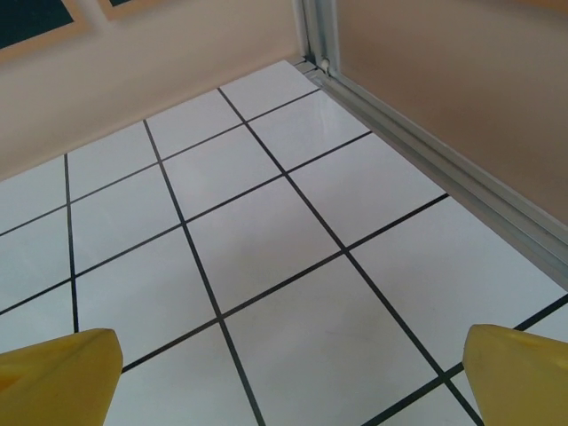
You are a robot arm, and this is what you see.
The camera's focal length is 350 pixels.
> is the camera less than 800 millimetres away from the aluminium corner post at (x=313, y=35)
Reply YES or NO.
YES
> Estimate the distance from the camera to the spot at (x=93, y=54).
~393 millimetres
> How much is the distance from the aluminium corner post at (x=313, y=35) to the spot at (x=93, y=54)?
~276 millimetres
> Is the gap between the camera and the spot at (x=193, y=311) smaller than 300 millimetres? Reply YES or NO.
YES
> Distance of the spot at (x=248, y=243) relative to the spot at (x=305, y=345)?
~93 millimetres
